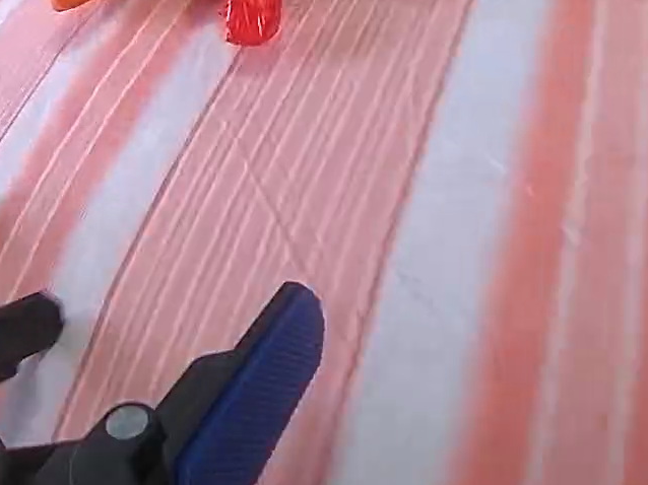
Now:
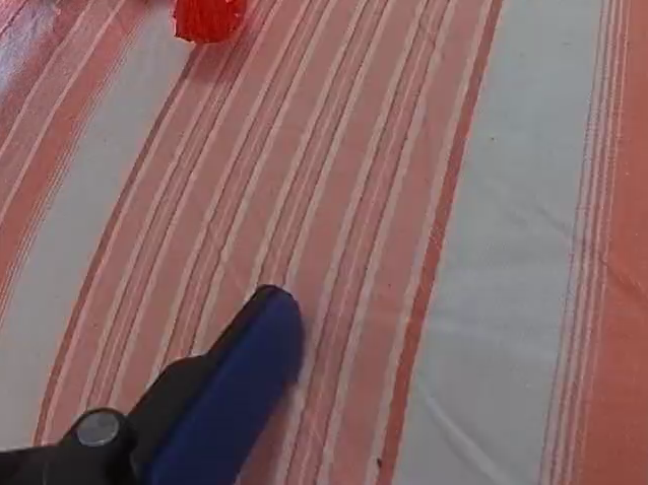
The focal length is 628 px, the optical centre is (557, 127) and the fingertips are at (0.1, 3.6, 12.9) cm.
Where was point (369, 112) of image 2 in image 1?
[363, 109]
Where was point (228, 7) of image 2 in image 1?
[268, 21]
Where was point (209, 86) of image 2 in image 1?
[248, 81]
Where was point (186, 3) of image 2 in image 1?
[236, 17]
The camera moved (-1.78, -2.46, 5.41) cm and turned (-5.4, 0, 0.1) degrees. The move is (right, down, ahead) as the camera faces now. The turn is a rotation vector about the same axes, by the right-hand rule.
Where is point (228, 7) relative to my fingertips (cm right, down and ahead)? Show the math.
In image 1: (268, 21)
Lens distortion: significant, but it mostly cancels in the depth
Without the rotation = (268, 21) rotated by (5.4, 0, -0.1) degrees = (262, -41)
Parallax in y = -41 - 7 = -48 px
Pixels from centre = -41 - 127 = -168 px
Depth = (focal length * move down - pixels from centre * move ahead) / parallax = (628 * (-2.46) - (-168) * 5.41) / (-48) = (-1544.88 - (-908.88)) / (-48) = -636 / (-48) = 13.2 cm
Right of the camera ≈ -7.8 cm
Down from the camera ≈ -2.8 cm
Offset = (right, down, depth) - fingertips = (-7.8, -2.8, 13.2) - (0.1, 3.6, 12.9) = (-7.9, -6.4, 0.3) cm
Between the fingers? no
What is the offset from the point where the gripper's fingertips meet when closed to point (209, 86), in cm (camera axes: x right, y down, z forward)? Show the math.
In image 1: (248, 81)
Lens distortion: significant, but it mostly cancels in the depth
Without the rotation = (248, 81) rotated by (5.4, 0, -0.1) degrees = (244, 21)
Parallax in y = 21 - 86 = -65 px
Pixels from centre = 21 - 127 = -106 px
Depth = (focal length * move down - pixels from centre * move ahead) / parallax = (628 * (-2.46) - (-106) * 5.41) / (-65) = (-1544.88 - (-573.46)) / (-65) = -971.42 / (-65) = 14.9 cm
Right of the camera ≈ -9.3 cm
Down from the camera ≈ -1.1 cm
Offset = (right, down, depth) - fingertips = (-9.3, -1.1, 14.9) - (0.1, 3.6, 12.9) = (-9.4, -4.7, 2.0) cm
Between the fingers? no
